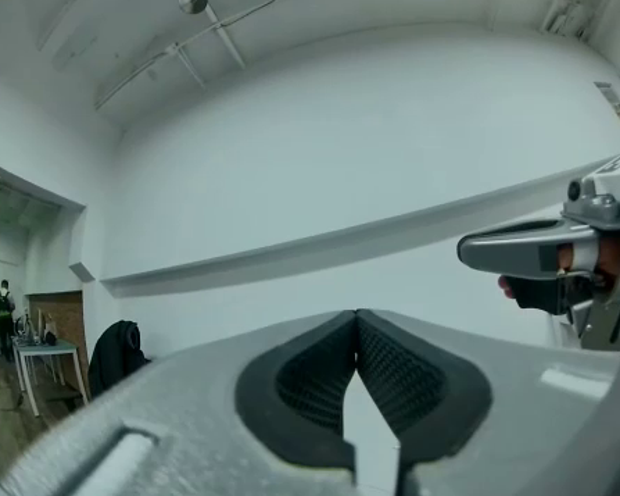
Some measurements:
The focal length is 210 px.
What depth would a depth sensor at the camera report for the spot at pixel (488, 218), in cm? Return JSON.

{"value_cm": 78.4}

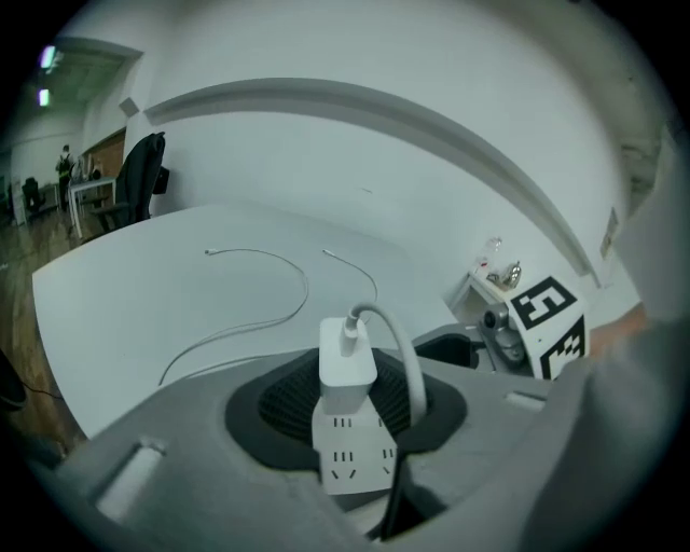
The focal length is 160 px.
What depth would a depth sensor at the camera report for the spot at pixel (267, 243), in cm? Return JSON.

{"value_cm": 43.3}

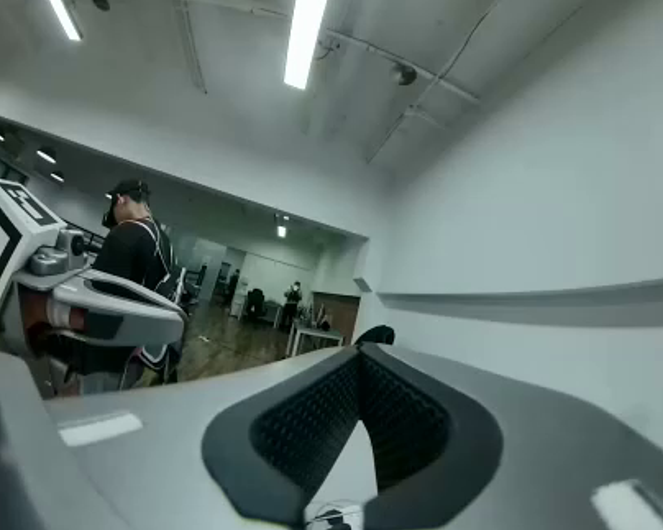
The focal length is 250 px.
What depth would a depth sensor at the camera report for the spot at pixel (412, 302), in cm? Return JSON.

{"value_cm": 192.6}

